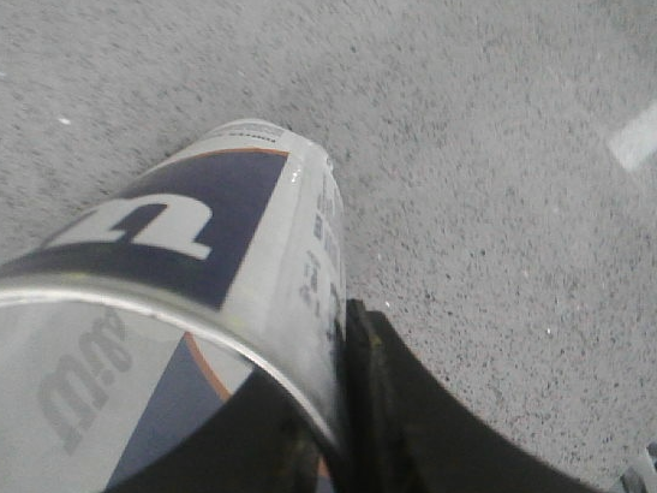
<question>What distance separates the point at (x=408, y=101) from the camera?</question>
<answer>Close to 353 millimetres.</answer>
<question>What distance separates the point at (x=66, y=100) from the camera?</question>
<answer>Close to 308 millimetres.</answer>
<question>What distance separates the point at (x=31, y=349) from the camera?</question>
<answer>Close to 137 millimetres.</answer>
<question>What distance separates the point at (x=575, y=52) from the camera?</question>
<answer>Close to 388 millimetres.</answer>
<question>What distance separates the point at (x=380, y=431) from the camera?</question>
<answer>Close to 83 millimetres.</answer>
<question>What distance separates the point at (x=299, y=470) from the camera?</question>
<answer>Close to 75 millimetres.</answer>
